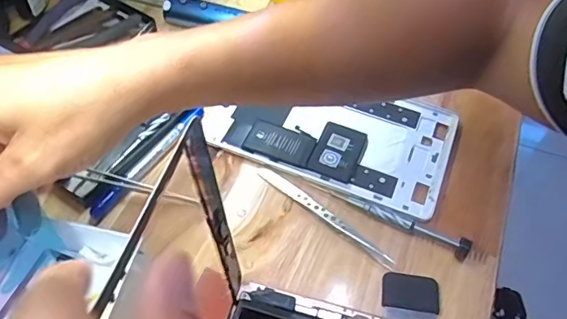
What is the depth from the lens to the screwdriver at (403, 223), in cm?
38.2
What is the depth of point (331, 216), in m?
0.383
